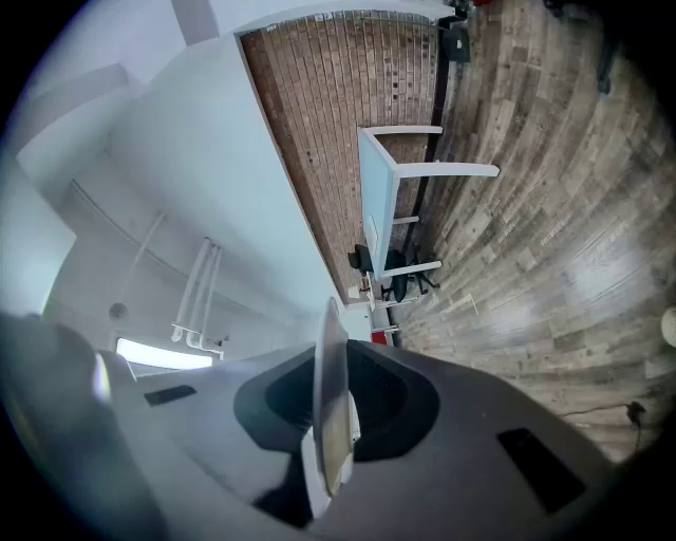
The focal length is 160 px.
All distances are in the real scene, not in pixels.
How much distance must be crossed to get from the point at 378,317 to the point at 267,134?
4947 millimetres

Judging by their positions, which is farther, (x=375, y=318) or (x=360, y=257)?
(x=375, y=318)

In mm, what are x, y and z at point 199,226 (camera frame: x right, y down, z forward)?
(-1803, -509, 1625)

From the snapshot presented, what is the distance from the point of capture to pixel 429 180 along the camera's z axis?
1550 millimetres

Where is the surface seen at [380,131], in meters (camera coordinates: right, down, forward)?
(0.342, -1.132, 1.085)

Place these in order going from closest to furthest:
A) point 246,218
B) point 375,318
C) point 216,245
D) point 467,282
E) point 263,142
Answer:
1. point 263,142
2. point 467,282
3. point 246,218
4. point 216,245
5. point 375,318

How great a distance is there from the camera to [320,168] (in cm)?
142.0

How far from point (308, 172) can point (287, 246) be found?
1.09m

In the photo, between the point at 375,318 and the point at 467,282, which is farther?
the point at 375,318

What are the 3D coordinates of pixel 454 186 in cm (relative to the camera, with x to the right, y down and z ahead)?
(102.3, -71.3, 115.9)

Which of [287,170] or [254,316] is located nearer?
[287,170]

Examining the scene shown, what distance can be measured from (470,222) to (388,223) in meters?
0.77

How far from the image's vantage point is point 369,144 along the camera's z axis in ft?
2.91

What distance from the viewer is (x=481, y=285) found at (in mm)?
1050

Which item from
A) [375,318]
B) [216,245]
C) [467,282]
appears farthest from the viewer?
[375,318]

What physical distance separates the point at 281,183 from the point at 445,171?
1343 mm

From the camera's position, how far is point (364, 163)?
45.59 inches

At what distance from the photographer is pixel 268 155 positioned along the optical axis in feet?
3.71

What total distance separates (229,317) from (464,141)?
381.9 centimetres

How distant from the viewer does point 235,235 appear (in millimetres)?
1866

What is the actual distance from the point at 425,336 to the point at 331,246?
2121 mm

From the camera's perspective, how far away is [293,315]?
16.781ft

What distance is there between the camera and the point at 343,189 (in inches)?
65.05
